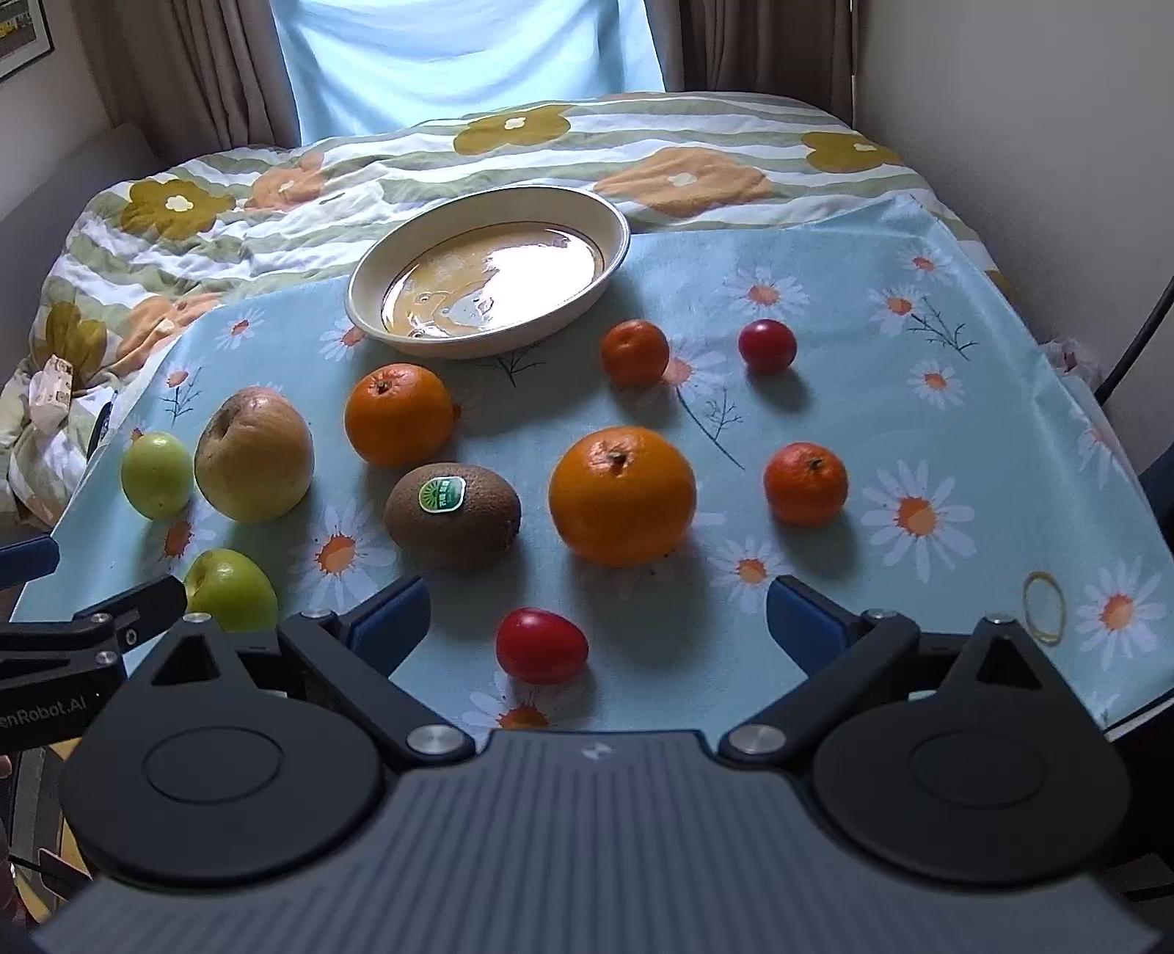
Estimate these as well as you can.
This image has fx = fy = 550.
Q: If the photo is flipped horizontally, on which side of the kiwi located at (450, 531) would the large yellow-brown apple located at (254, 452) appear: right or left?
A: right
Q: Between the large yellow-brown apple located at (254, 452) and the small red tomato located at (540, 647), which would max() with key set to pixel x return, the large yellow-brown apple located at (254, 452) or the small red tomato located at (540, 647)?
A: the small red tomato
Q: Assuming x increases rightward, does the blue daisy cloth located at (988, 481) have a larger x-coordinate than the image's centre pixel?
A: yes
